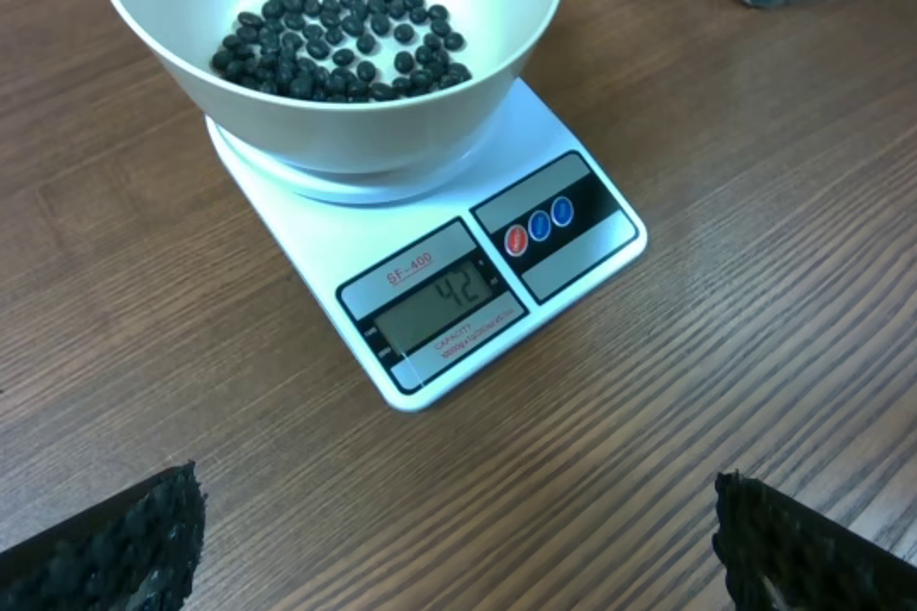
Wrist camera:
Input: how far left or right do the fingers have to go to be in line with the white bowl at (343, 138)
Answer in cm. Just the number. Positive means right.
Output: -4.3
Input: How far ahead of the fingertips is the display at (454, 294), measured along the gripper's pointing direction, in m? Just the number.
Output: 0.151
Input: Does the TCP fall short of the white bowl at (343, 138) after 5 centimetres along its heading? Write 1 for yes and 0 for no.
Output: 1
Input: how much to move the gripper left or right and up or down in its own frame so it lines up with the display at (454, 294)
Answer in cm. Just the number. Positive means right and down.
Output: [-0.7, 3.0]
